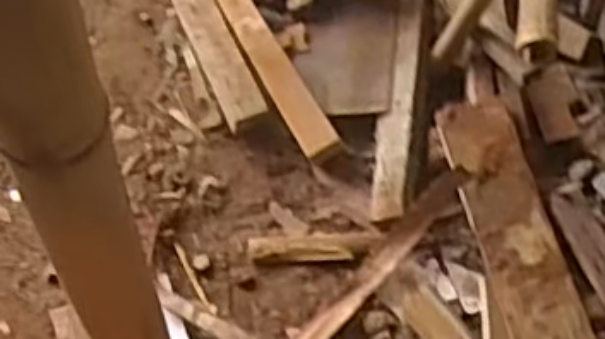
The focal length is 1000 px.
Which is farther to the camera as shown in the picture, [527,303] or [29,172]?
[527,303]

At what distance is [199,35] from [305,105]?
225 mm

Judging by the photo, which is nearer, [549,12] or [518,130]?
[549,12]

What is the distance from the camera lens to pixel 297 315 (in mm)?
1385

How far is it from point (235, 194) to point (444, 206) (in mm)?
307

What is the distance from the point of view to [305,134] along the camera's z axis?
1.47 m

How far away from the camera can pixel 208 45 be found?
5.151ft

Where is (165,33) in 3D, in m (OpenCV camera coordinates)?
(-0.224, -0.223, 1.625)

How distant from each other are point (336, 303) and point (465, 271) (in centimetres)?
18.6

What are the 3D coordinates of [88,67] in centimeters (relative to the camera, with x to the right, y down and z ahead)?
(-10.0, -4.8, 46.3)

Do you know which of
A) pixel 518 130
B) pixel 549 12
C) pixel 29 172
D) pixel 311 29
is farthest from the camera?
pixel 311 29

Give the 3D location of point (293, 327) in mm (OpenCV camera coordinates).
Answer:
(-12, 218, 1375)

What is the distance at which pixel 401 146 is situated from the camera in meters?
1.43

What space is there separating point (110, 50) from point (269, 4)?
27.3 centimetres

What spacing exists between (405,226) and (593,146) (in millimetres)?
317

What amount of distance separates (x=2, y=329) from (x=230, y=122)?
0.45 metres

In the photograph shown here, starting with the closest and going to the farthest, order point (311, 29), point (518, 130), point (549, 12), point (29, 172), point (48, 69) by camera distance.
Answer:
point (48, 69), point (29, 172), point (549, 12), point (518, 130), point (311, 29)

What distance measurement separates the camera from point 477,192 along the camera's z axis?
1.39 meters

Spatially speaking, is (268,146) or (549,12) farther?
(268,146)

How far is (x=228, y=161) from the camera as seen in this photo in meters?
1.50

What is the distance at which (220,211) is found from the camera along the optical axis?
146.7 centimetres

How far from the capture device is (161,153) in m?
1.51

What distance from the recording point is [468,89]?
59.65 inches
